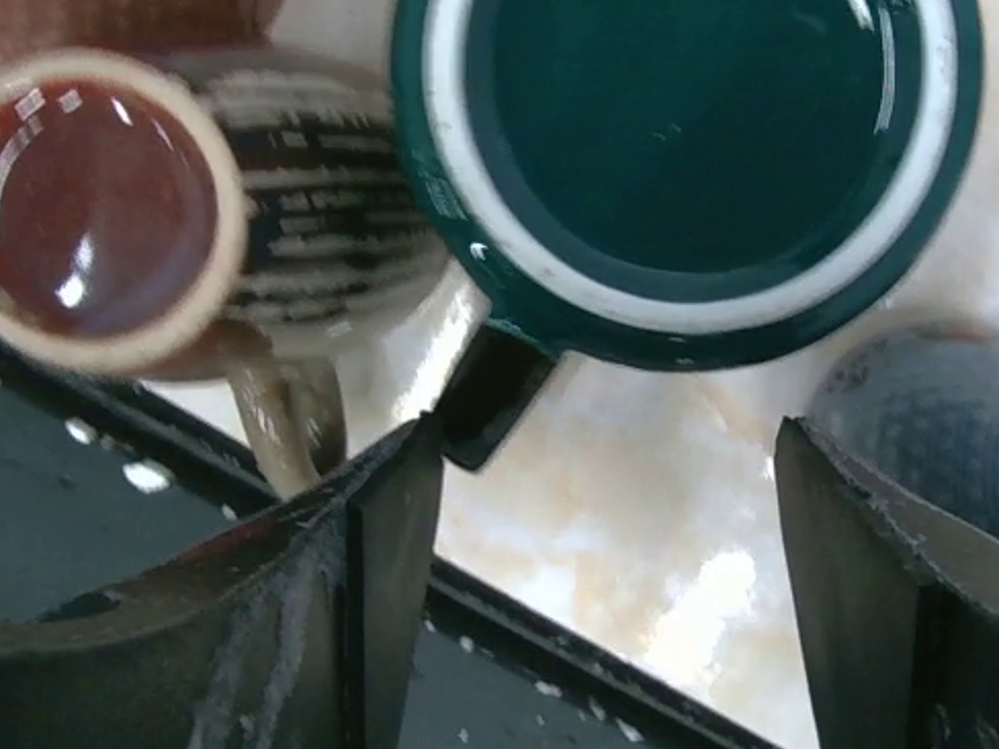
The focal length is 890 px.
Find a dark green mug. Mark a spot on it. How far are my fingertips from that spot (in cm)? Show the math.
Where the fingertips would meet: pixel (609, 437), depth ≈ 14.9 cm
Dark green mug: pixel (688, 33), depth ≈ 11.5 cm
Ahead = object depth - fingertip depth = 11.5 - 14.9 = -3.4 cm
Right of the fingertips ≈ 1.1 cm
Down from the fingertips ≈ -5.7 cm
Total distance = √(ahead² + right² + down²) = √((-3.4)² + 1.1² + (-5.7)²) = 6.7 cm
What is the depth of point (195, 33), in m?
0.169
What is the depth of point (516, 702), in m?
0.213
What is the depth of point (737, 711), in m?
0.217
